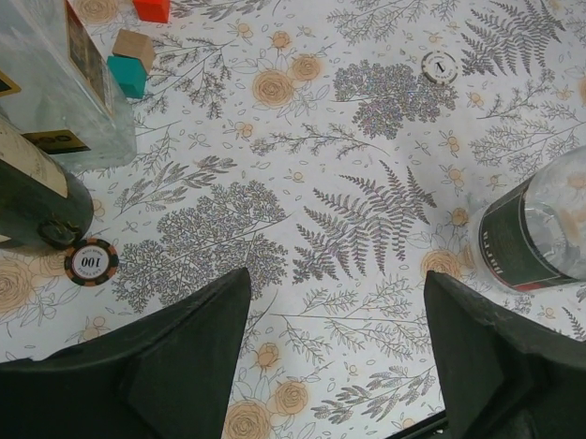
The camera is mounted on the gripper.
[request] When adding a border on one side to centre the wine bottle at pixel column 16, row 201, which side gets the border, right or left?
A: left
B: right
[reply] A: left
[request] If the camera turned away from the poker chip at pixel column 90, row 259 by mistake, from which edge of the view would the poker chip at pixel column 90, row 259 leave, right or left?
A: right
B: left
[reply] B: left
